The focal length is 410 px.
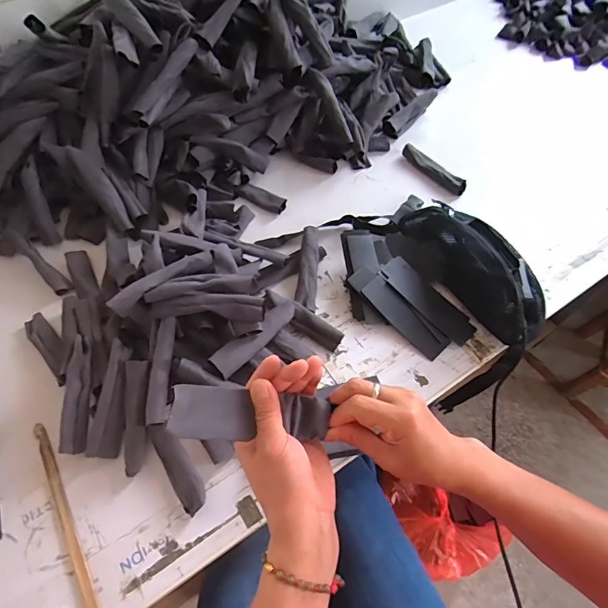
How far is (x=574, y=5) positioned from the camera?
1061 mm

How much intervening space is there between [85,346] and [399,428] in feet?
1.453

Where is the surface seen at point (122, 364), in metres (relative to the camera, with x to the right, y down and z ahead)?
(-0.237, 0.079, 0.533)

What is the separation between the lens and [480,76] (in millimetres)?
1198

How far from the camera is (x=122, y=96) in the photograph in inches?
26.38

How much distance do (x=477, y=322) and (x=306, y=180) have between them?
1.372 ft

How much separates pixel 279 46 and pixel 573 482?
1456 mm

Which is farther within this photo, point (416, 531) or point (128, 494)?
point (416, 531)

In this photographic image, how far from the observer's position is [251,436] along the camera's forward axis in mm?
341

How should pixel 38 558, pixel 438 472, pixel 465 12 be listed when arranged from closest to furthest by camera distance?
pixel 438 472
pixel 38 558
pixel 465 12

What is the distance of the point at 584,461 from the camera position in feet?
4.186

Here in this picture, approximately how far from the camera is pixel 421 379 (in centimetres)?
59.4

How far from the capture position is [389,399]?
0.340 metres

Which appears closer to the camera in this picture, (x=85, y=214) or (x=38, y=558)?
(x=38, y=558)

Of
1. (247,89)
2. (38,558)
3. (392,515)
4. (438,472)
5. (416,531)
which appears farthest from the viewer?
(416,531)

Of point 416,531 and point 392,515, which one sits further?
point 416,531

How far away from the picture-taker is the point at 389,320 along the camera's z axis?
2.054 ft

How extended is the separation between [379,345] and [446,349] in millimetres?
101

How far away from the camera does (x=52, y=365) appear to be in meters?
0.583

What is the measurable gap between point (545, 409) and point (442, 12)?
4.281ft

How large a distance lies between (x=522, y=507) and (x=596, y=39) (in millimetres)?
1185

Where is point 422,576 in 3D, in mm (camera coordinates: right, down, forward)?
(153, 352, 528)

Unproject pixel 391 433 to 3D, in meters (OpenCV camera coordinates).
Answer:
(0.070, 0.104, 0.328)
